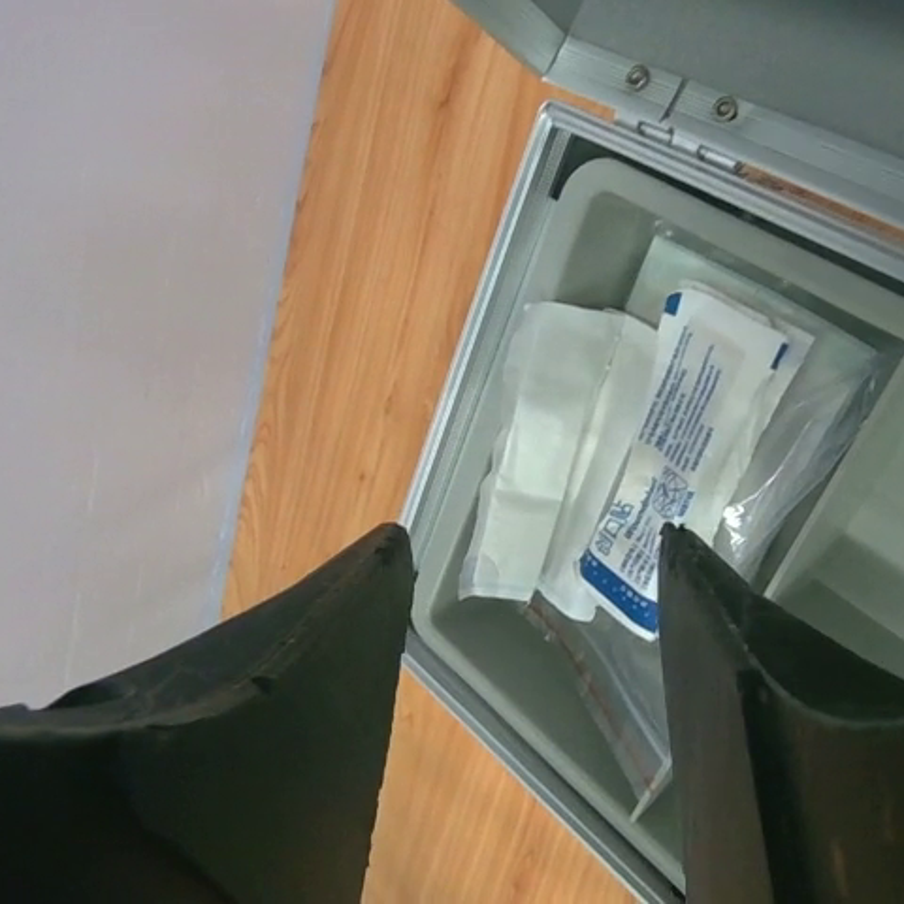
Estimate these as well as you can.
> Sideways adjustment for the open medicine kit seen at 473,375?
Approximately 15 mm to the left.
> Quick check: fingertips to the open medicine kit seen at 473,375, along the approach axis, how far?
Still 64 mm.
